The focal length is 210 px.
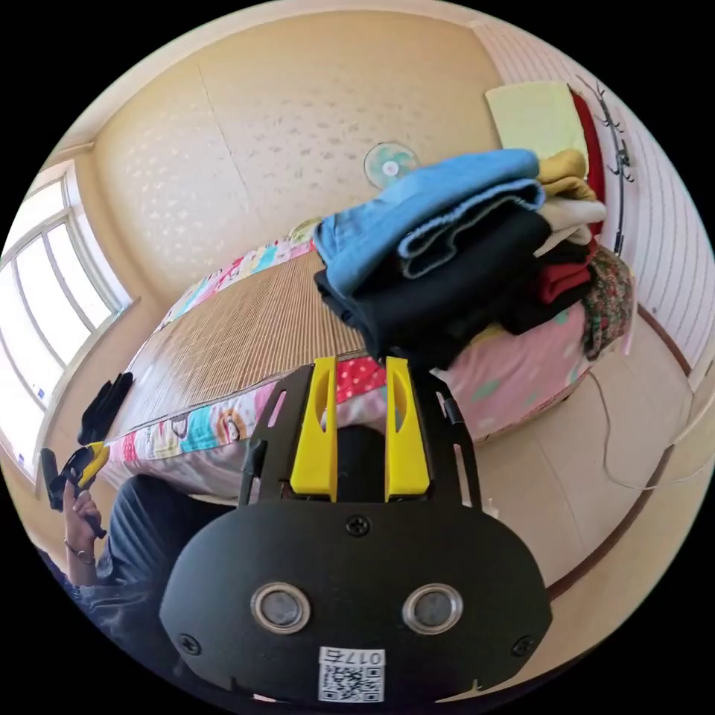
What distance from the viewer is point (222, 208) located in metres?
1.346

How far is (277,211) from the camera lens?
4.985ft

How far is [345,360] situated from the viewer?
428 mm

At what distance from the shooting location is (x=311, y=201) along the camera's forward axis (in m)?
1.517

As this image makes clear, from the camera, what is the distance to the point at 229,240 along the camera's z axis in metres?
1.571

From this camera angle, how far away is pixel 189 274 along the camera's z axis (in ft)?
5.433

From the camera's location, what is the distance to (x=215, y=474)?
42.4 cm

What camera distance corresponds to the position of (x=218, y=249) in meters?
1.595

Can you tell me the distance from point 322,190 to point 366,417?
2021 mm

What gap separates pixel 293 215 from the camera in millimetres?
1576

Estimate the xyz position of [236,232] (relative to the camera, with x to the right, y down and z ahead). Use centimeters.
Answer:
(-115.1, -127.0, 154.6)

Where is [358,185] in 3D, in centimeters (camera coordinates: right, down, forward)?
(2.1, -163.8, 147.0)

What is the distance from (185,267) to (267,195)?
113.2 cm

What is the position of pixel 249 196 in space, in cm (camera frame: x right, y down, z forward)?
(-97.2, -152.4, 135.1)
